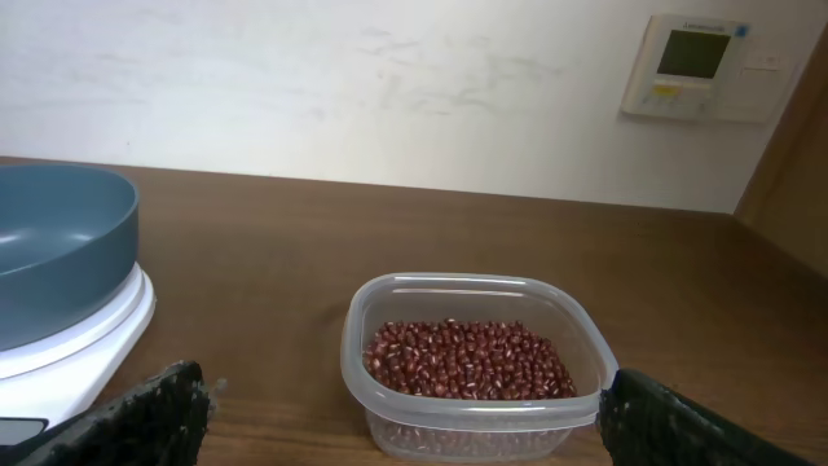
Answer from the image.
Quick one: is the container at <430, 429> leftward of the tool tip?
nope
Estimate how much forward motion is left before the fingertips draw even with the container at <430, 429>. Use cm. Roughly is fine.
roughly 9 cm
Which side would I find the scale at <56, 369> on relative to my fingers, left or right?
left
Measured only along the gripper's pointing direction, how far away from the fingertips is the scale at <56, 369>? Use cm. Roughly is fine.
roughly 13 cm
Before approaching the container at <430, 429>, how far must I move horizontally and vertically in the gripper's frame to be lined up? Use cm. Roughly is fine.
1 cm to the right, then 12 cm down
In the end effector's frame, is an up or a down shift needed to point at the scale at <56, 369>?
down
